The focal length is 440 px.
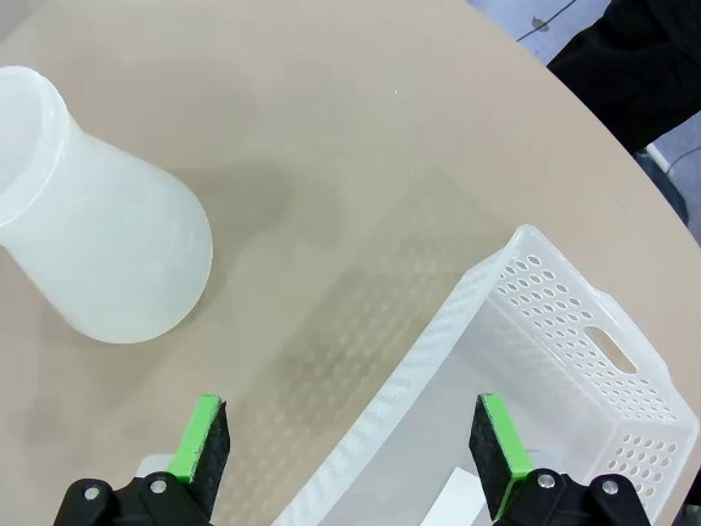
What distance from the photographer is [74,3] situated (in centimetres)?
26.3

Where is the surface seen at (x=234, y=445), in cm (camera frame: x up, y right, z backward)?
(-10.8, -6.9, -24.2)

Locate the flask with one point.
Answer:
(83, 242)

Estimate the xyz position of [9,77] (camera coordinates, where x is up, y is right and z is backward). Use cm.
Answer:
(5.4, -9.7, -9.1)

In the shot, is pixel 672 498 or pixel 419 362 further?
pixel 672 498

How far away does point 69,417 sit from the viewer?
0.732ft

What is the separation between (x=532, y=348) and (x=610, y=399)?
84 mm

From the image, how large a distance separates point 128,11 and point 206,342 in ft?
0.842

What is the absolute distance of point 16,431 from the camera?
0.697 ft

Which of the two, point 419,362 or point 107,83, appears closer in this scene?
point 419,362

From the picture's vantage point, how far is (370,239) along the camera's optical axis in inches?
10.97

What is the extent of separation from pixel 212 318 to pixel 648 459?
0.321 m

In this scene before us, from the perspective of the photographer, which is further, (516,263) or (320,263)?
(320,263)

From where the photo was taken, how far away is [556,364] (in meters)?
0.292

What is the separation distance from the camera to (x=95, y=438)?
0.737 ft

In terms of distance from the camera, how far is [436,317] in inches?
10.81

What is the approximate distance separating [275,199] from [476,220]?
136 millimetres

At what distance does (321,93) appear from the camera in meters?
0.288
